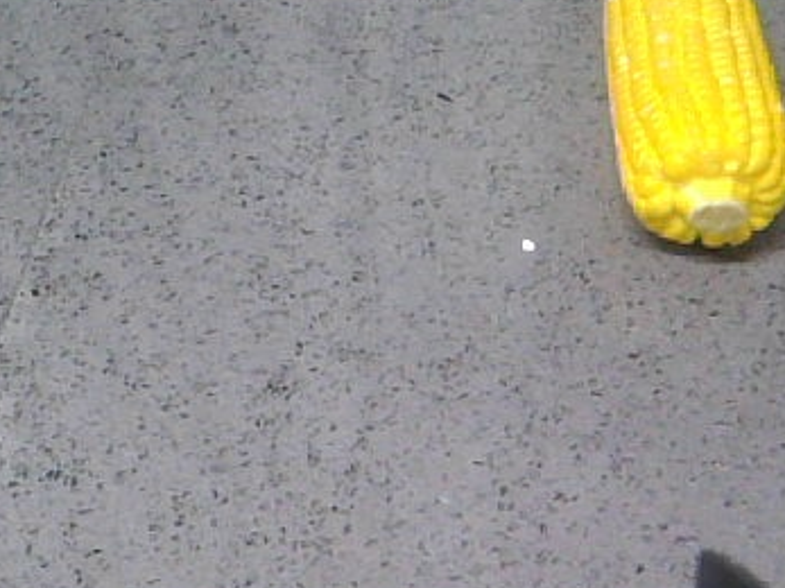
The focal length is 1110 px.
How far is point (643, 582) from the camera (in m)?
0.286
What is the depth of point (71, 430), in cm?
31.1
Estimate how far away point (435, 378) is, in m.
0.323
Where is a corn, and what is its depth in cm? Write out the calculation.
Location: (700, 116)
Edges: (608, 65), (765, 45)
Span in pixels = √((765 − 608)² + (65 − 45)²) = 158 px
Actual span ≈ 4.8 cm
Depth = focal length × actual span ÷ span in pixels = 1110 × 4.8 ÷ 158 = 33.7 cm
